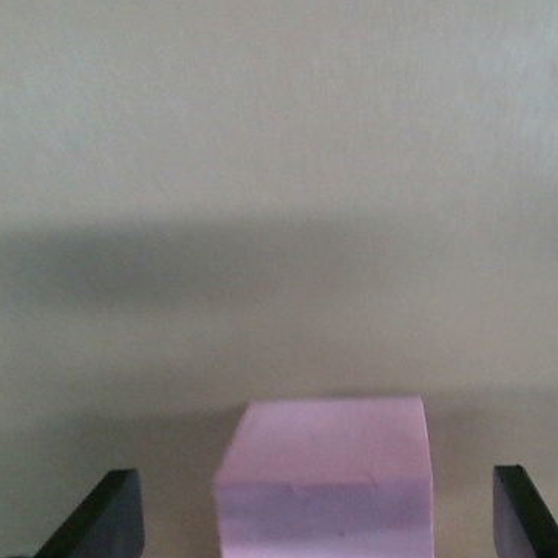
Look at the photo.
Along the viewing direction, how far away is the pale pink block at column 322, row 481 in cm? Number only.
16.1
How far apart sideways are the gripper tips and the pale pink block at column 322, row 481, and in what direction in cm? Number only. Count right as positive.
0.1
